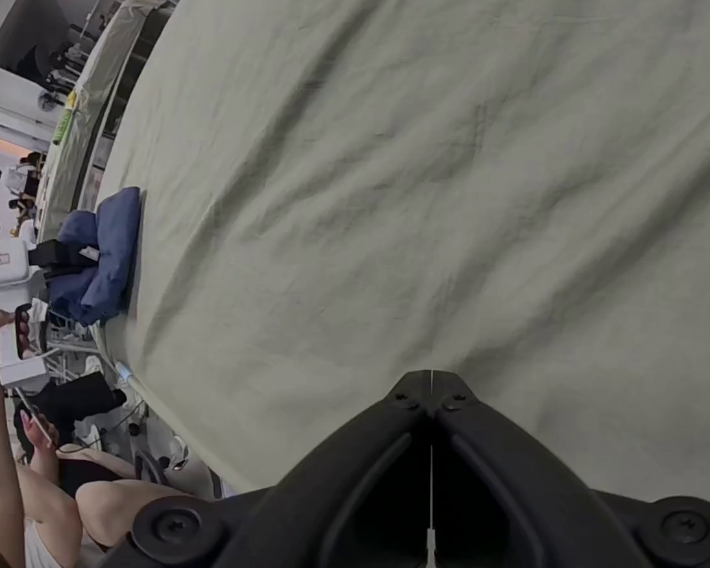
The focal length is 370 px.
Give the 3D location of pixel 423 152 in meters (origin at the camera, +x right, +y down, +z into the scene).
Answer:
(0.033, -0.066, 0.175)

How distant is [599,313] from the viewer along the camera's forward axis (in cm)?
11.9

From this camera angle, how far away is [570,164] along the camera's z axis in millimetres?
128

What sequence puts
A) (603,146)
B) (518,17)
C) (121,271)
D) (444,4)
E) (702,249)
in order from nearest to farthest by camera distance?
(702,249) < (603,146) < (518,17) < (444,4) < (121,271)

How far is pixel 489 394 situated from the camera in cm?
14.6

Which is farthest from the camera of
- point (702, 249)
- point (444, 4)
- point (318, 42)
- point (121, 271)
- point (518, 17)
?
point (121, 271)

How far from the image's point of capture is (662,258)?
4.07 inches

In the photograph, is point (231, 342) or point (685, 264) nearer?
point (685, 264)

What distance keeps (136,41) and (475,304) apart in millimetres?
1820

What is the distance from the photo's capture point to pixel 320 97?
23.1 cm

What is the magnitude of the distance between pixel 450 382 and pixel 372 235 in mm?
108

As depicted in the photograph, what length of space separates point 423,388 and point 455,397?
0.010m

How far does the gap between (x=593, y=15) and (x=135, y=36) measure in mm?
1800

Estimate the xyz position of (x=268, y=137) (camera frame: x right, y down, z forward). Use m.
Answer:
(-0.068, -0.106, 0.259)

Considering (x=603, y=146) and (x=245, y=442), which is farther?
(x=245, y=442)

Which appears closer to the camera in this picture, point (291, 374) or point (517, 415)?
point (517, 415)

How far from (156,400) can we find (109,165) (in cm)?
59.1

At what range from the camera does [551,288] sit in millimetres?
132

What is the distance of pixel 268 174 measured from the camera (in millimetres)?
255

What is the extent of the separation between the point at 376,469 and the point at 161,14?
193.5 cm

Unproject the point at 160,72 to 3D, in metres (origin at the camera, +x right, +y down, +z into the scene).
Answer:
(-0.385, -0.367, 0.562)

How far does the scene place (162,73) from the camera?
549 millimetres

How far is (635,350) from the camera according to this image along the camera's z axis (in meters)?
0.109
